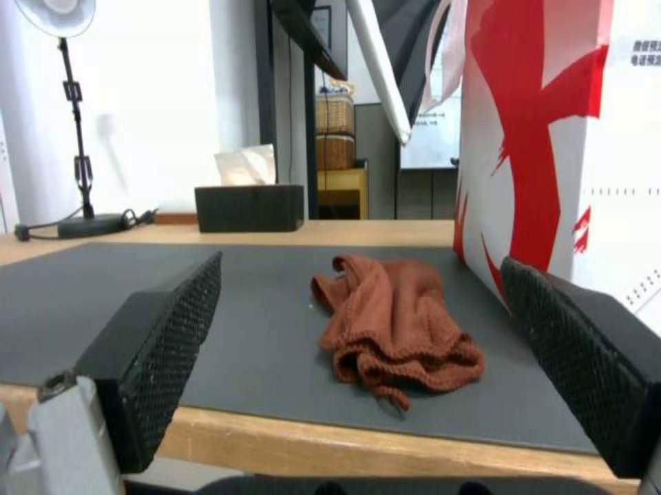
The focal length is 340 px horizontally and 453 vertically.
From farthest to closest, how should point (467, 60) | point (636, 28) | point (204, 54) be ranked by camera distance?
1. point (204, 54)
2. point (467, 60)
3. point (636, 28)

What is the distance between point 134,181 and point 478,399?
1.012m

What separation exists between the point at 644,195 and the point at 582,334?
189mm

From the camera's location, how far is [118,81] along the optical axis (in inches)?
36.00

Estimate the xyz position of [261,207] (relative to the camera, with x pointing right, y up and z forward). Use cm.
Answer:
(-15.5, 6.9, 74.1)

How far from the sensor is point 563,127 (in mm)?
225

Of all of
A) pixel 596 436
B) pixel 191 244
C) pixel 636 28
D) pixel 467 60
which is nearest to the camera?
pixel 596 436

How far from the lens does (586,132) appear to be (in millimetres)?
207

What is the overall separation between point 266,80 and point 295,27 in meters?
0.161

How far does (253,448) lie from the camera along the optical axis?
0.200 metres

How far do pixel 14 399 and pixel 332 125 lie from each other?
7.180 feet

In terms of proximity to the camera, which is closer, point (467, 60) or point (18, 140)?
point (467, 60)

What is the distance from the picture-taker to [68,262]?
563 mm

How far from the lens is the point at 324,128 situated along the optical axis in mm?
2289

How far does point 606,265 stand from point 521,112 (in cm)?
11.0

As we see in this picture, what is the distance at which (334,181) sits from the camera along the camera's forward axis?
7.605 ft

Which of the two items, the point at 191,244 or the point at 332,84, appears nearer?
the point at 191,244

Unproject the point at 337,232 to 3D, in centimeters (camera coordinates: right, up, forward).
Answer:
(1.4, 2.9, 73.2)

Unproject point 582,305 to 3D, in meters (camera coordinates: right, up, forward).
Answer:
(0.066, -0.011, 0.088)

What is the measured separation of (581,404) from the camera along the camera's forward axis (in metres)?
0.085

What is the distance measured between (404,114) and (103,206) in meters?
0.890

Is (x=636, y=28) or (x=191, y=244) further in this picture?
(x=191, y=244)

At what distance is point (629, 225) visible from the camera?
0.213 meters
